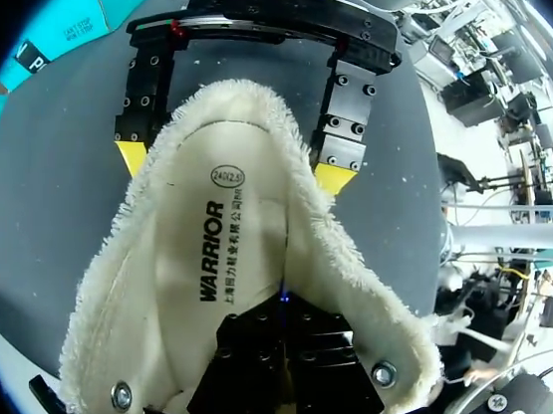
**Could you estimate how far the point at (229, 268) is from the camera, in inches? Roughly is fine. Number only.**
4

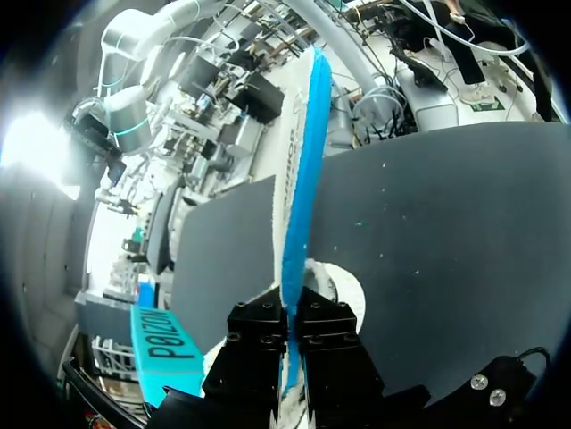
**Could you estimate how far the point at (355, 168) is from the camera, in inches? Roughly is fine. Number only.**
8

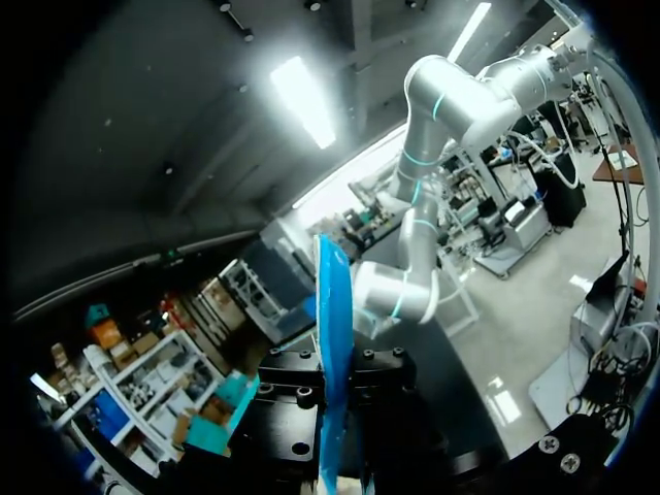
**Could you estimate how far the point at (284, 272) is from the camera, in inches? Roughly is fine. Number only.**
78

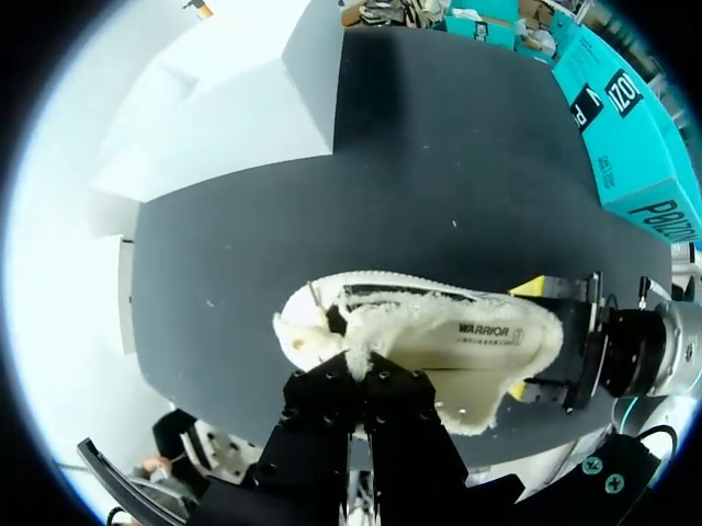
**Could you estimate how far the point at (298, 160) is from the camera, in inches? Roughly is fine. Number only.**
9

